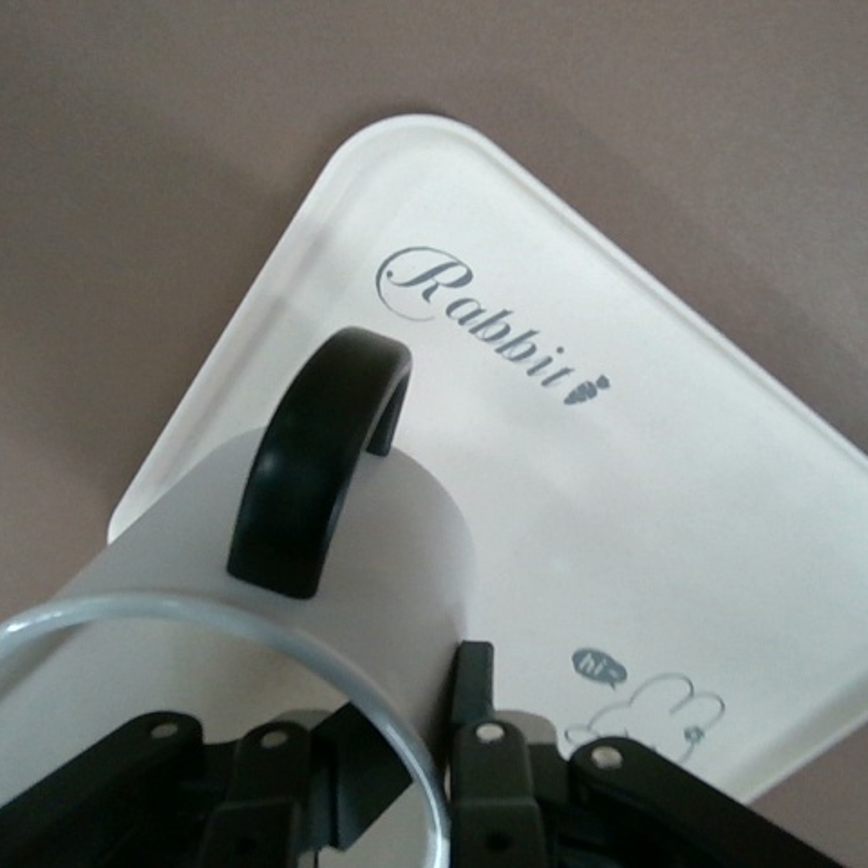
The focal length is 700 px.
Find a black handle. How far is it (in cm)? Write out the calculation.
Location: (339, 411)
Edges: (255, 584), (379, 335)
Span in pixels = √((379 - 255)² + (584 - 335)²) = 278 px
True span ≈ 4.6 cm
Depth = focal length × true span / span in pixels = 700 × 4.6 / 278 = 11.6 cm
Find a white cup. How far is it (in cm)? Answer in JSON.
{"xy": [60, 668], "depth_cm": 14.8}
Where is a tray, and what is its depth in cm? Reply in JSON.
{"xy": [711, 586], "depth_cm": 28.6}
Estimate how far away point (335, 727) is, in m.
0.119
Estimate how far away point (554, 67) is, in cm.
20.6
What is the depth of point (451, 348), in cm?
24.2
